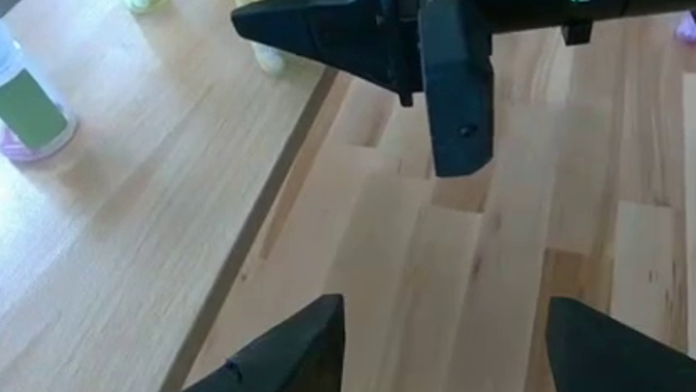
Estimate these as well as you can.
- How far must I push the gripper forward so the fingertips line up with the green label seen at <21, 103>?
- 11.6 centimeters
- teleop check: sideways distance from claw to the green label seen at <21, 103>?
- left 16.0 centimeters
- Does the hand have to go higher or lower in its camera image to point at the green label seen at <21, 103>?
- up
